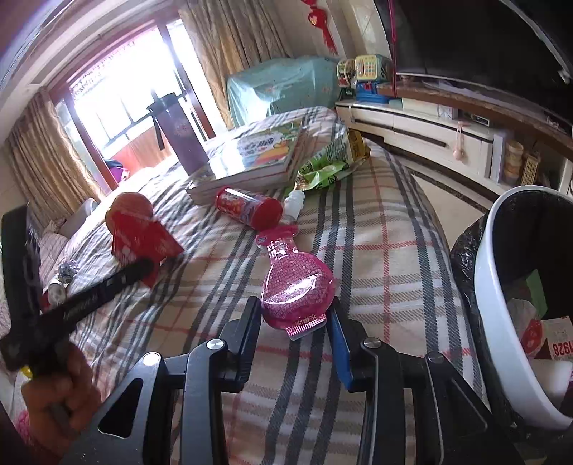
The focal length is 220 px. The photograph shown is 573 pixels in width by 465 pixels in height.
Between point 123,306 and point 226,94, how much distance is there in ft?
7.580

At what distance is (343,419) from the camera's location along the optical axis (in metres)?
0.082

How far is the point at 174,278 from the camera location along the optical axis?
0.639ft

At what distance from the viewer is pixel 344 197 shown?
0.633 ft

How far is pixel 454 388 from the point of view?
46 millimetres

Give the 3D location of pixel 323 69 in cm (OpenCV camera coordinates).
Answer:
(24.1, -130.4, 123.3)

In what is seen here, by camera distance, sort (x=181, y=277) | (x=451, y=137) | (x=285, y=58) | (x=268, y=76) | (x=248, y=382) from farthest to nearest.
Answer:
(x=285, y=58) > (x=268, y=76) > (x=451, y=137) > (x=181, y=277) > (x=248, y=382)

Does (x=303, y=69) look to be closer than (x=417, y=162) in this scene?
No

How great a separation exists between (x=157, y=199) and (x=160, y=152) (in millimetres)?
3482

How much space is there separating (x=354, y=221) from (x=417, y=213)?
55 mm

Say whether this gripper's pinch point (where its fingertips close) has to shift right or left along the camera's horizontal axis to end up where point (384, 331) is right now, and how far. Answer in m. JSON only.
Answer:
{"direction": "right", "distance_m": 0.051}

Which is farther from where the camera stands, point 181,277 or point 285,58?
point 285,58

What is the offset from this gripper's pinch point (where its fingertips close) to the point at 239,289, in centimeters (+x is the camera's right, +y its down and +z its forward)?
(-4.0, -0.3, 3.2)

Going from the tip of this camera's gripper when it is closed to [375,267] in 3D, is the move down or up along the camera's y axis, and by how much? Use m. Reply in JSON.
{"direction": "up", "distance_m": 0.022}

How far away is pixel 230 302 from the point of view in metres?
0.154

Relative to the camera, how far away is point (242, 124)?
6.154ft

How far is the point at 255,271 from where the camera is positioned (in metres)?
0.169

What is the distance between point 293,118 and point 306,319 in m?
0.477

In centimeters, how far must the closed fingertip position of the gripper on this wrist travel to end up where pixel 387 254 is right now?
7.1

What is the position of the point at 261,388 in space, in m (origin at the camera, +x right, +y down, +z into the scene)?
(-0.017, 0.081, 0.105)

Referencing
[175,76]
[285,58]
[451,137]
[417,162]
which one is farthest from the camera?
[175,76]

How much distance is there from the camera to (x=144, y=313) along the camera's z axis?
17.3 cm

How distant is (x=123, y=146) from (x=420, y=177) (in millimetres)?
3902

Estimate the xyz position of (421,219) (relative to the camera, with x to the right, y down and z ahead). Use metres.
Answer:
(0.102, -0.020, 0.151)

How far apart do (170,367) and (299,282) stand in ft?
0.253

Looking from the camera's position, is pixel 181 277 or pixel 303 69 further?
pixel 303 69

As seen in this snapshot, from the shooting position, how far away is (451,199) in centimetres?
79.0
